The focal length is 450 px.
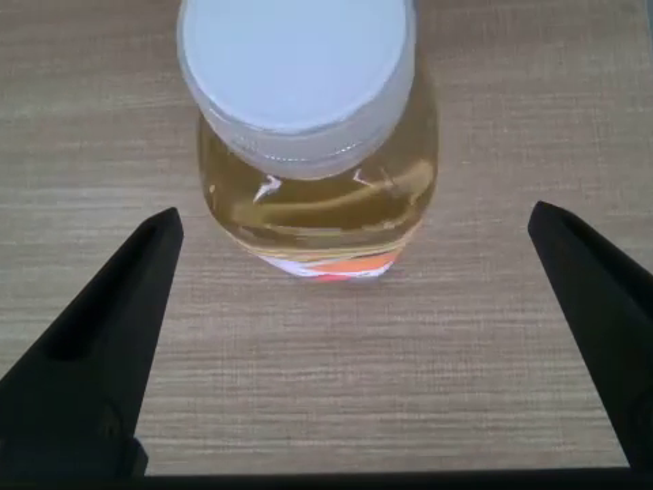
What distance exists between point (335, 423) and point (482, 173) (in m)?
0.16

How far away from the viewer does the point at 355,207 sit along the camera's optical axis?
9.7 centimetres

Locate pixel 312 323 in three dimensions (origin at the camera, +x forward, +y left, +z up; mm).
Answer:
(245, 8, -43)

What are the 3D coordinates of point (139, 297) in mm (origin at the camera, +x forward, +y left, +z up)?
(91, 39, -11)

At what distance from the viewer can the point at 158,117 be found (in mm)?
268

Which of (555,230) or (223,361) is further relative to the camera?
(223,361)

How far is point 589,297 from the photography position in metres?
0.09

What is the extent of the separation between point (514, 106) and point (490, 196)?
0.06 m

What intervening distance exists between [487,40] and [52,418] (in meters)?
0.29

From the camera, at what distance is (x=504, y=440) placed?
0.23 metres

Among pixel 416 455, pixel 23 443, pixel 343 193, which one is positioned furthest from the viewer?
pixel 416 455

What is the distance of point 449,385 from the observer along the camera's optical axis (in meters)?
0.24

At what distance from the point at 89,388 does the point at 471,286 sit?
0.691 feet

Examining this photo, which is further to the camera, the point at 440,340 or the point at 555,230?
the point at 440,340

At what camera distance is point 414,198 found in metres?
0.10

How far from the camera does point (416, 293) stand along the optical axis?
24.5 centimetres

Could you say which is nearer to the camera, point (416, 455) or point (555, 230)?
point (555, 230)

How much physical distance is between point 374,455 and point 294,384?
5.6 cm

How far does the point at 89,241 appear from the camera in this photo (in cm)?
25.8

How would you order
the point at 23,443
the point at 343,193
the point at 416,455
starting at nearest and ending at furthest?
the point at 23,443
the point at 343,193
the point at 416,455

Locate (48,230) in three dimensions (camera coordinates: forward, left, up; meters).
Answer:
(0.260, 0.166, 0.009)

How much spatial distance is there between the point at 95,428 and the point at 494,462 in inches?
8.62

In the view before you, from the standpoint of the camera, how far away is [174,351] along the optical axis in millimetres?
246
